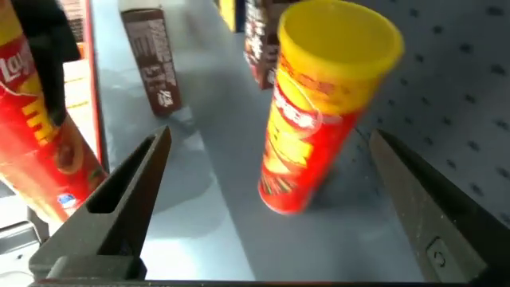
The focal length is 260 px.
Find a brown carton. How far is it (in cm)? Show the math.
Pixel: (151, 59)
Edges: (138, 65), (171, 54)
Span in pixels = √((171 − 138)² + (65 − 54)²) = 35 px
True span ≈ 4.1 cm
Depth = focal length × true span ÷ span in pixels = 260 × 4.1 ÷ 35 = 30.5 cm
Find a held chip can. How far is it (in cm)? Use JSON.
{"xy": [40, 136], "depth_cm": 17.9}
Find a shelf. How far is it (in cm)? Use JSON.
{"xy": [215, 167], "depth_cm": 34.1}
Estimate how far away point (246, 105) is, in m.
0.402
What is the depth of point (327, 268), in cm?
27.7
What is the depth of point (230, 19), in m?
0.491
